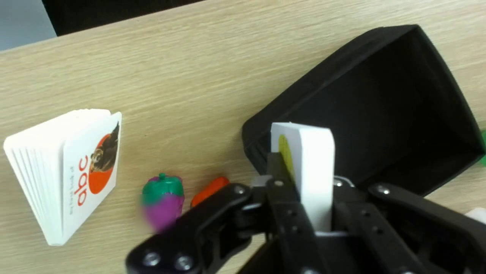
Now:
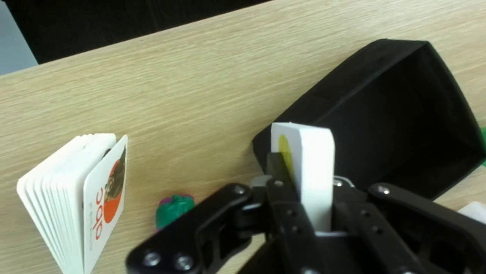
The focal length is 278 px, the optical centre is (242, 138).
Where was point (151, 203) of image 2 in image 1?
[142, 182]
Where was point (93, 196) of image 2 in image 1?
[75, 160]
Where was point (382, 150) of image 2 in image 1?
[378, 145]
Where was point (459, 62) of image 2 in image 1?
[463, 56]
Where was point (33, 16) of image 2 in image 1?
[66, 13]
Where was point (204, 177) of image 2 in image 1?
[194, 161]
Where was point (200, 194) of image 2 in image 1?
[189, 177]
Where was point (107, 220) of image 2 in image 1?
[93, 191]
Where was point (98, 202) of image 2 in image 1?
[81, 169]
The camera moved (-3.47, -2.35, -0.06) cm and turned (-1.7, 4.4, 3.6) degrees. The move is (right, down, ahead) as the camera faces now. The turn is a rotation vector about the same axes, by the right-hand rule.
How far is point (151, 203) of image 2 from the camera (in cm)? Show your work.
Same point in image 1: (142, 182)
Lens distortion: small
Without the rotation = (142, 182) rotated by (1.7, -4.4, -3.6) degrees = (121, 182)
Shift in x = 121 - 151 = -30 px
Pixels from centre = 121 - 242 = -121 px
Depth = (focal length * move right - pixels from centre * move ahead) / shift = (278 * (-3.47) - (-121) * (-0.06)) / (-30) = (-964.66 - 7.26) / (-30) = -971.92 / (-30) = 32.4 cm
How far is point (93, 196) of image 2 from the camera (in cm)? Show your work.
Same point in image 1: (75, 160)
Lens distortion: small
Without the rotation = (75, 160) rotated by (1.7, -4.4, -3.6) degrees = (47, 164)
Shift in x = 47 - 93 = -46 px
Pixels from centre = 47 - 242 = -195 px
Depth = (focal length * move right - pixels from centre * move ahead) / shift = (278 * (-3.47) - (-195) * (-0.06)) / (-46) = (-964.66 - 11.7) / (-46) = -976.36 / (-46) = 21.2 cm
